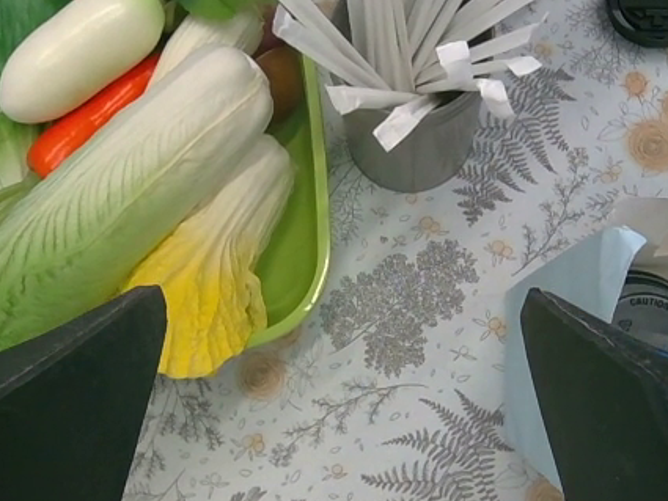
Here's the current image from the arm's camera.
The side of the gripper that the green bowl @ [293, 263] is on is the left.
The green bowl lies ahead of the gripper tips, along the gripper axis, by 21.7 cm.
